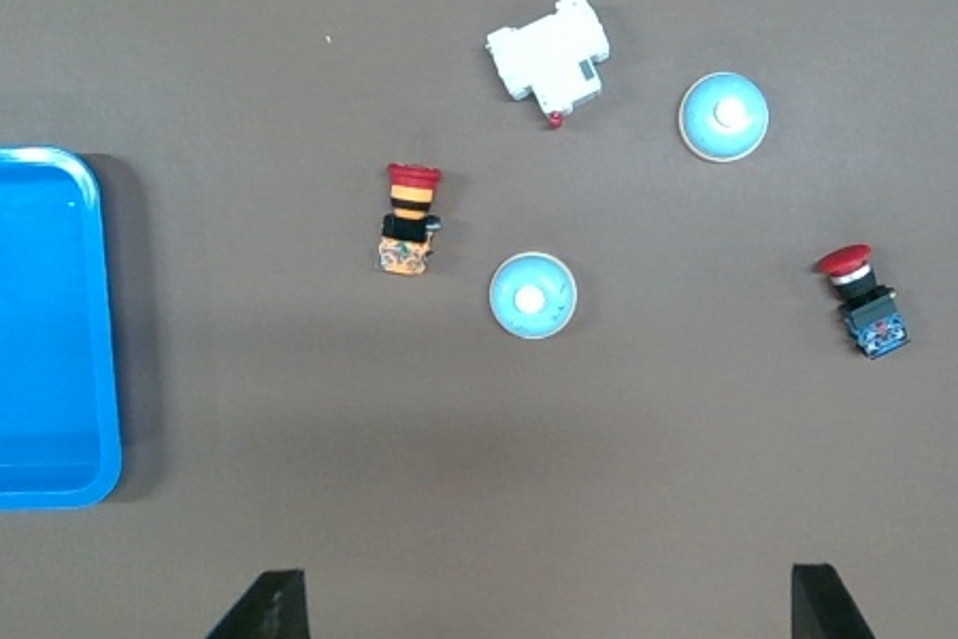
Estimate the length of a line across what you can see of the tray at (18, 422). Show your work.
Physical size ≈ 26.5 cm
Opposite edges: (19, 148), (19, 508)
Size in the image = 508 − 148 = 360 px
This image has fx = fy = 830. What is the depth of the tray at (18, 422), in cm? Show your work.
Depth = focal length × physical size / size in the image = 830 × 26.5 / 360 = 61.1 cm
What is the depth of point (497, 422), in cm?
62.8
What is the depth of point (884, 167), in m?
0.611
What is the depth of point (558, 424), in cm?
62.8
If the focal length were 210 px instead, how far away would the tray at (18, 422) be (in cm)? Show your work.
Depth = focal length × physical size / size in the image = 210 × 26.5 / 360 = 15.5 cm
